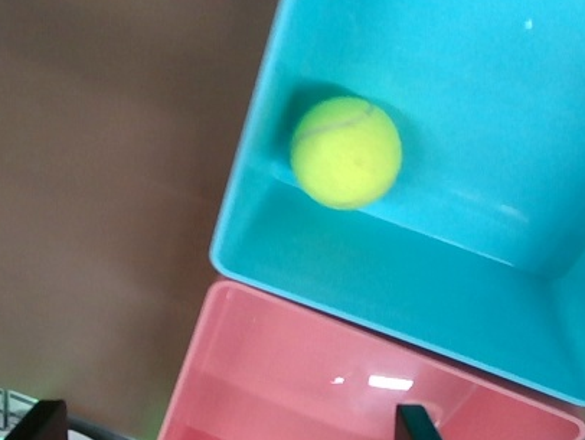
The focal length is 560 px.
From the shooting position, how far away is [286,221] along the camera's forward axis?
14.45 inches

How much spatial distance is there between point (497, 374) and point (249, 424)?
308mm

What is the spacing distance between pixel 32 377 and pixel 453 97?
0.516 metres

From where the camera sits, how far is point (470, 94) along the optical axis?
33.8 cm

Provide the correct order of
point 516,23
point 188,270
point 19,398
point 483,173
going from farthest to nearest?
point 19,398 → point 188,270 → point 483,173 → point 516,23

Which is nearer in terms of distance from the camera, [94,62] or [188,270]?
[94,62]

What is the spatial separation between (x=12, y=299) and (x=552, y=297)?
1.533 feet

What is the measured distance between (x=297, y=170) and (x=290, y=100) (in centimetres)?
5.3

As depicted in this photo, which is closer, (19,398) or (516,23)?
(516,23)

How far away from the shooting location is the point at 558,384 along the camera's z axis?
324mm

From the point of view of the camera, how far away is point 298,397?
20.53 inches

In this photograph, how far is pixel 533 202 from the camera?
0.369 meters

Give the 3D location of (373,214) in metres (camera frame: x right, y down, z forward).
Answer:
(0.057, -0.004, 0.397)

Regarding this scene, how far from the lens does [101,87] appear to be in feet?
1.241

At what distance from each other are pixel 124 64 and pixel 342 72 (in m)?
0.145

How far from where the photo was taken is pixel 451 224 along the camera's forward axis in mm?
391

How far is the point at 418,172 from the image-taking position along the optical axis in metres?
0.373

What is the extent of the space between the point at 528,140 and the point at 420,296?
0.384 ft

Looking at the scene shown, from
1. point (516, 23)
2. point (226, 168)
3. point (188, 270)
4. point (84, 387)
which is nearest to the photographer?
point (516, 23)

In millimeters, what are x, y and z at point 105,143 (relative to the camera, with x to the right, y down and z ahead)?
(-137, -56, 404)

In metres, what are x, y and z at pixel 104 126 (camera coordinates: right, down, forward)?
(-0.136, -0.068, 0.396)

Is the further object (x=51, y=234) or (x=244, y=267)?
(x=51, y=234)

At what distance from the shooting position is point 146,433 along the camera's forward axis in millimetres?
611
